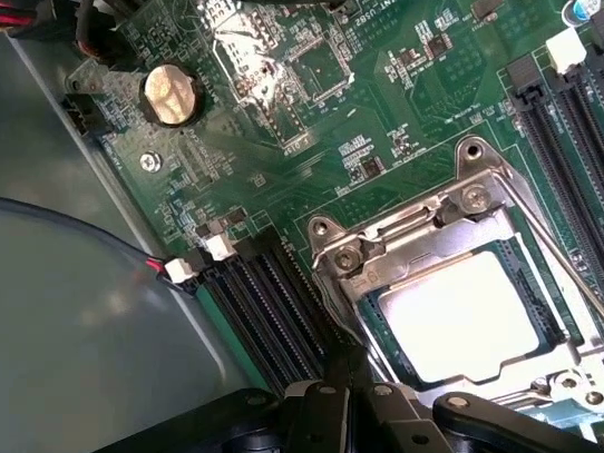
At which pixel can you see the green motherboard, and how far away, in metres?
[323, 114], 0.145 metres

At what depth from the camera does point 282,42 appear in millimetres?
143

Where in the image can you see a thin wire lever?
(591, 292)

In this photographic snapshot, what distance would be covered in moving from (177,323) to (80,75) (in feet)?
0.333

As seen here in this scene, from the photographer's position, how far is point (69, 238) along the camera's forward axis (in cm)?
14.8

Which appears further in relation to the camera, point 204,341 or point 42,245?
point 204,341

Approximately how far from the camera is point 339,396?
105 mm

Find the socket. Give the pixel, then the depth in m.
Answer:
(446, 271), 0.140 m

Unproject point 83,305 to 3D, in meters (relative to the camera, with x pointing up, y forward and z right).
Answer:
(-0.026, 0.141, -0.070)

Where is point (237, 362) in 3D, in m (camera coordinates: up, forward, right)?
(-0.057, 0.183, -0.027)

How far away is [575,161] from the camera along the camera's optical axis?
125mm

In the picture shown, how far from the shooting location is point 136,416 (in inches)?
5.46

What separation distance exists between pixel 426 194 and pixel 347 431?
0.080 metres

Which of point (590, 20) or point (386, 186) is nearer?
point (590, 20)

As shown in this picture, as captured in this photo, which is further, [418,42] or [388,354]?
[388,354]

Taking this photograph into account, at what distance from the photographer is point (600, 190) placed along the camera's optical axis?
0.409ft

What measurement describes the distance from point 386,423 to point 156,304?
106 mm

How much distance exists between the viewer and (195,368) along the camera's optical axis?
0.168m

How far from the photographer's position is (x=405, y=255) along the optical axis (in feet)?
0.468

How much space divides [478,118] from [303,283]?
0.082m
